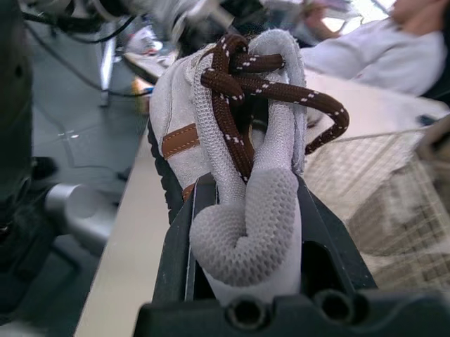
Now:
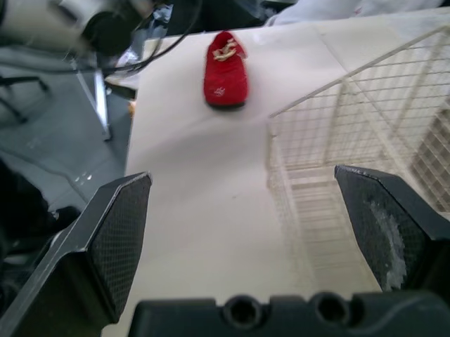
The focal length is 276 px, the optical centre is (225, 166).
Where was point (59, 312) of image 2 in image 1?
on the gripper
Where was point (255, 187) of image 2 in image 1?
hidden
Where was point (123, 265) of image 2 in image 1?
on the gripper
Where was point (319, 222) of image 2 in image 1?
hidden
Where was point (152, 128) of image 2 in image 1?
hidden
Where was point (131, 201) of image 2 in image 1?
on the gripper
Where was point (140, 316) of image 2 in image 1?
on the gripper
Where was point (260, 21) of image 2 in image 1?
hidden
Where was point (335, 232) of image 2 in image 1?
hidden
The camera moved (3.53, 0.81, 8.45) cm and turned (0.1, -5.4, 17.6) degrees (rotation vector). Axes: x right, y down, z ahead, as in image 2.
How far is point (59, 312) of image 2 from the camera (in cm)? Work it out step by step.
Same point in image 1: it moves with the camera, so can't triangulate
Depth by eye ≈ 5.6 cm
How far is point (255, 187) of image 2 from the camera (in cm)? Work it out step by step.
Same point in image 1: hidden, so can't triangulate
Depth by eye ≈ 34.3 cm
